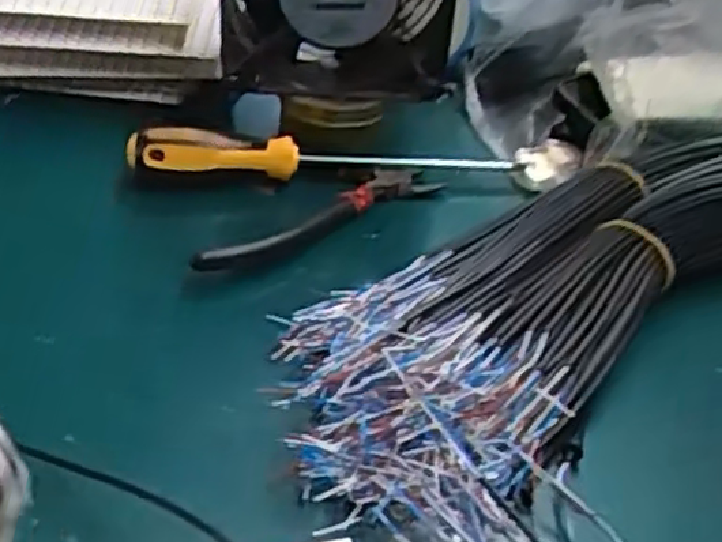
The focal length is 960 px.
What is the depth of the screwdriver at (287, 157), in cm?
50.2
